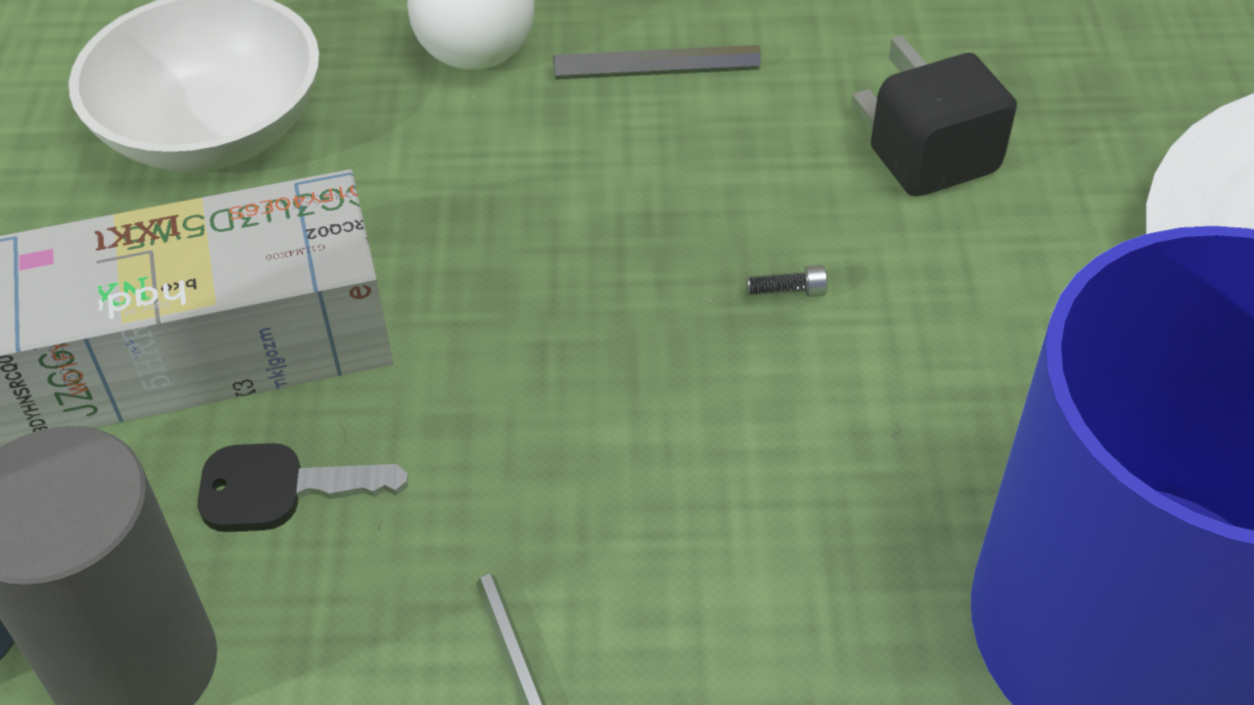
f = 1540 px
- which nearer the bowl at (196,81) vs the point at (368,386): the point at (368,386)
- distance from camera to the plug at (938,119): 47 cm
- distance from camera to the key at (278,486): 42 cm
- the bolt at (791,282)–the bowl at (196,81) distance: 22 cm
- the bolt at (791,282) depth value: 46 cm
- estimated depth of the point at (119,609): 34 cm
